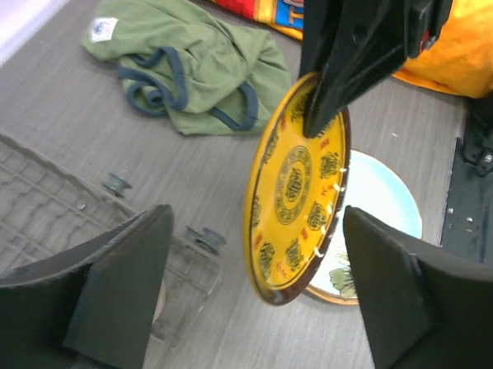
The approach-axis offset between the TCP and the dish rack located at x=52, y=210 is 14 centimetres.
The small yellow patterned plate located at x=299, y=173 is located 9 centimetres from the end effector's fingertips.
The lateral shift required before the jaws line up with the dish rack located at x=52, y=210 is 27 centimetres left.
